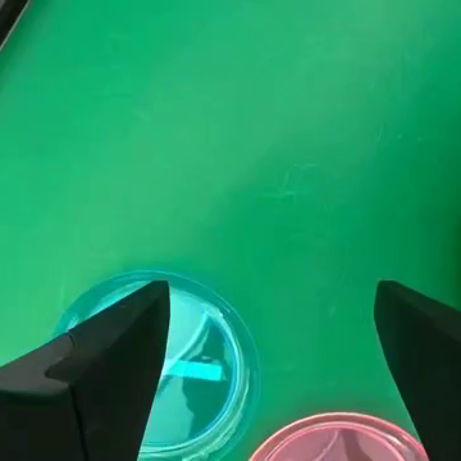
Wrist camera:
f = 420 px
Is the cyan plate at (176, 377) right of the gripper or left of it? Left
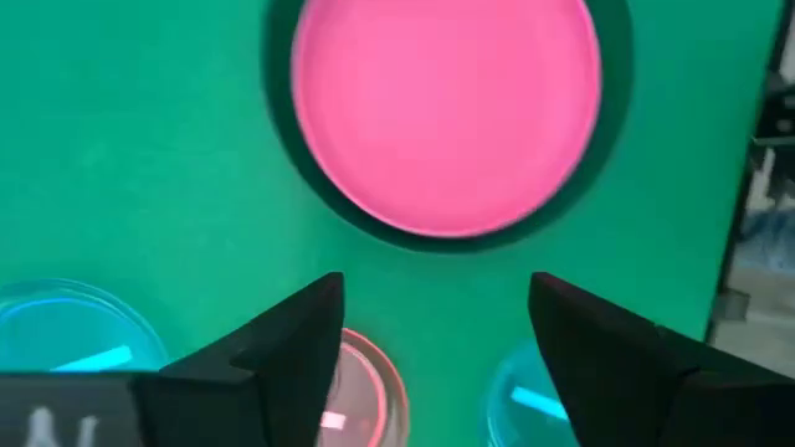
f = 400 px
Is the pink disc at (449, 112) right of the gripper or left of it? Right
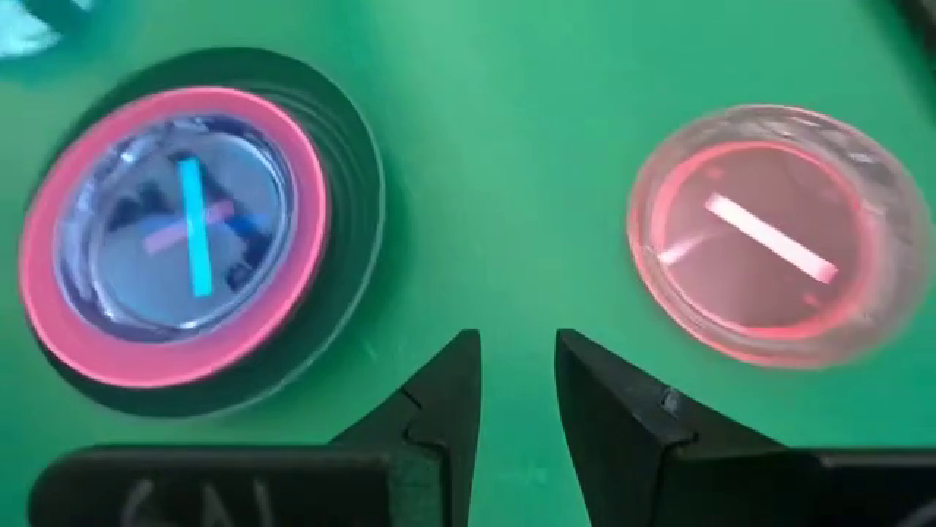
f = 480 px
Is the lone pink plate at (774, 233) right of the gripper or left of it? Right
